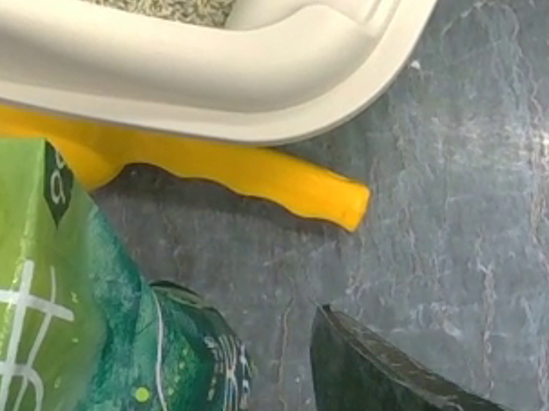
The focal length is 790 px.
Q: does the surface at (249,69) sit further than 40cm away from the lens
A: no
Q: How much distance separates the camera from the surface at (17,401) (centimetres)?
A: It's about 20.1cm away.
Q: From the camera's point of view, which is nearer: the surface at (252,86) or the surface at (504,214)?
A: That would be the surface at (252,86).
